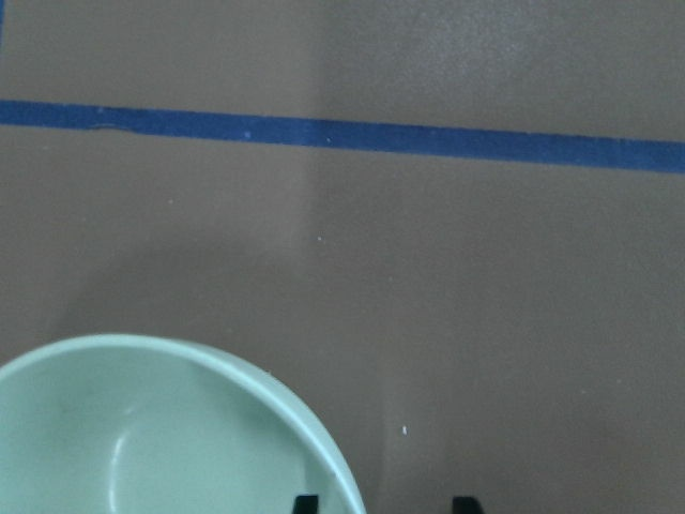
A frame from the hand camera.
Measured from the camera, point (524, 412) is 0.164 m away.
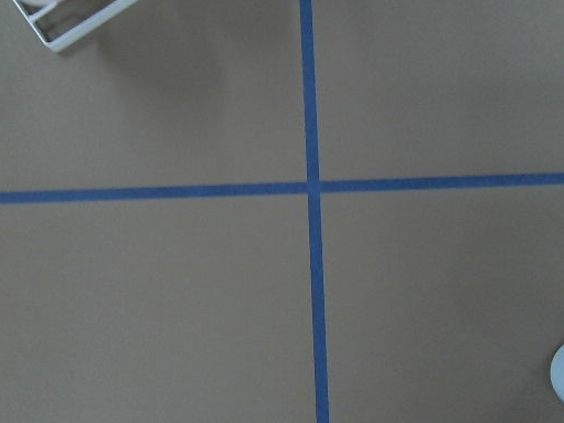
Measured from the camera, point (14, 144) is 0.413 m away.
